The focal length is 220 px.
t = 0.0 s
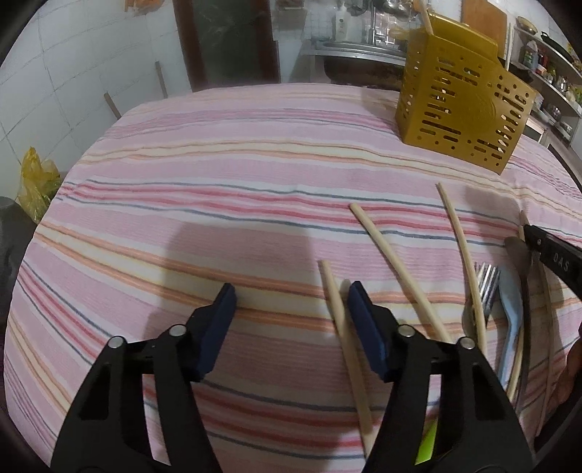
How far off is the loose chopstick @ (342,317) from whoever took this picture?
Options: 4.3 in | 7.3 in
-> 4.3 in
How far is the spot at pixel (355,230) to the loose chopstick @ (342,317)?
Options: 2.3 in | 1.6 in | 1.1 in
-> 2.3 in
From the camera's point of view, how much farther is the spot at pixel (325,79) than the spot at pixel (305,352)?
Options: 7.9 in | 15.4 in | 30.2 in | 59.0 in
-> 30.2 in
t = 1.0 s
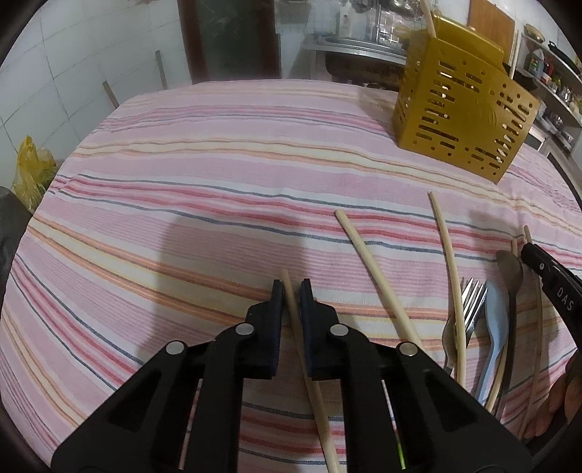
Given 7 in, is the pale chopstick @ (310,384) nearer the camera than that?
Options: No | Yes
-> Yes
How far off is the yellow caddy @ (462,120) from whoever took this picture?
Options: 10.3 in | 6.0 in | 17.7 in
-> 6.0 in
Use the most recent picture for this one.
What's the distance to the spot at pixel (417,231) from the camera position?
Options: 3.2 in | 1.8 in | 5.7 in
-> 5.7 in
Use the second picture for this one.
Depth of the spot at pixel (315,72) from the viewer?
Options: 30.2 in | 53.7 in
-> 30.2 in
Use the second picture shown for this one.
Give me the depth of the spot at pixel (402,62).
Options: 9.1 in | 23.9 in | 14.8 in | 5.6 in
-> 23.9 in
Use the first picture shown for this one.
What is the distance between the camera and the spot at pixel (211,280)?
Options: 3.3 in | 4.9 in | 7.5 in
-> 4.9 in
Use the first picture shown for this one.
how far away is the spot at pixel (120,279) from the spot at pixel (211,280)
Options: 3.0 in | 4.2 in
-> 3.0 in
